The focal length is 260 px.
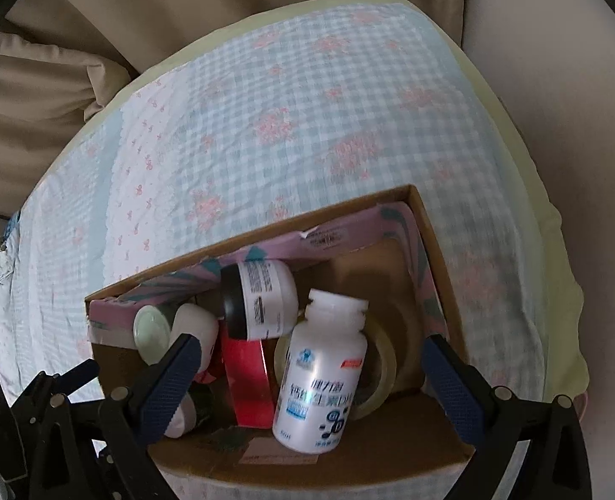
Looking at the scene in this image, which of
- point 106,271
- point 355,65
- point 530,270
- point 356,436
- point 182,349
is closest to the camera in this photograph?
point 182,349

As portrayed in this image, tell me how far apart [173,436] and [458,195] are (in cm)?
35.9

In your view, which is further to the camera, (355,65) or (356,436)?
(355,65)

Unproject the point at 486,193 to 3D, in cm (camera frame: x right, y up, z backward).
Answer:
(16.7, 5.5, -19.8)

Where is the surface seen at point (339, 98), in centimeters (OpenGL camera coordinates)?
(3.5, 17.0, -25.5)

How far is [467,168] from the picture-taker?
0.207 m

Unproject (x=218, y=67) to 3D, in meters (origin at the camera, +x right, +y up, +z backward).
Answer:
(-0.142, 0.292, -0.321)

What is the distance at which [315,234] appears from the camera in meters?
0.157

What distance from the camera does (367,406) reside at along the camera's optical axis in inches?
6.40

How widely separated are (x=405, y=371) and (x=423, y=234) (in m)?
0.133

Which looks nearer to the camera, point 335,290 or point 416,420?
point 416,420

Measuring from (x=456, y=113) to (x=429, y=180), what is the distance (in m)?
0.094

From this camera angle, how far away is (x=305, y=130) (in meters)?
0.259

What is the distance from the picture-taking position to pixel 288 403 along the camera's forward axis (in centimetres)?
13.6

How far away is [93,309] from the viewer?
0.637ft

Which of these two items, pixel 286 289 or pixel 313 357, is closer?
pixel 313 357

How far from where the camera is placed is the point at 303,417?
0.426ft

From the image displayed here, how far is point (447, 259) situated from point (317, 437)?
6.84 inches

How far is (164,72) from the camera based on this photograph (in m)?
0.369

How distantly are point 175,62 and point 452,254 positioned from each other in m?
0.569

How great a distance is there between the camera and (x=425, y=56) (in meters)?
0.234

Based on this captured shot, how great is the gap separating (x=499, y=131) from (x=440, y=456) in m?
0.306

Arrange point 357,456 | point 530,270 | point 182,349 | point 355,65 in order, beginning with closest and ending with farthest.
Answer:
point 182,349
point 357,456
point 530,270
point 355,65
